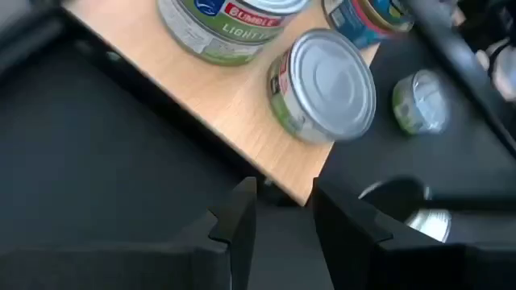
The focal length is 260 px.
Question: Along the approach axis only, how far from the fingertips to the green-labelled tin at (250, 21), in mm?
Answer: 59 mm or so.

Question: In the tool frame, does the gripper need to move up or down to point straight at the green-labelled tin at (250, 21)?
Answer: It's up.

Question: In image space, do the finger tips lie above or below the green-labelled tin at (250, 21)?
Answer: In the photo, the finger tips are below the green-labelled tin at (250, 21).

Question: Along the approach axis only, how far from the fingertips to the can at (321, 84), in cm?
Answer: 9.7 cm in the pointing direction.

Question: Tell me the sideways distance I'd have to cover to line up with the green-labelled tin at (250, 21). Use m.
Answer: 0.016 m to the left, approximately.

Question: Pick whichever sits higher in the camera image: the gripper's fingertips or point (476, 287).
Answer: The gripper's fingertips are higher in the camera image.

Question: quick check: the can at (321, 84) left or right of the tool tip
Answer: Looks like right.

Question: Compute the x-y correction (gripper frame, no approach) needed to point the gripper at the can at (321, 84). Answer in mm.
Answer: You'd move 34 mm to the right and 34 mm up.

